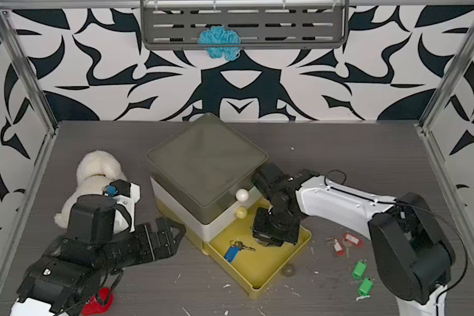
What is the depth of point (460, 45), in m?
1.058
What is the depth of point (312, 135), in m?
1.268
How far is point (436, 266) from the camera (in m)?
0.550
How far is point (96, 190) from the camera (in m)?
0.940
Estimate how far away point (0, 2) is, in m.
0.942
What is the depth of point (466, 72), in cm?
109.4
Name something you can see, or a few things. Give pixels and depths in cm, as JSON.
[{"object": "teal yarn ball", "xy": [220, 41], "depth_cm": 92.9}, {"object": "key with blue tag", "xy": [233, 249], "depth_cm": 95.5}]
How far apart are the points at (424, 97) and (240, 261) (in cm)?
75.6
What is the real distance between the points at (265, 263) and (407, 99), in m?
0.683
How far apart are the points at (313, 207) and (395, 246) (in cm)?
17.8
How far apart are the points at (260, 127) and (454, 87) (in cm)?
56.8
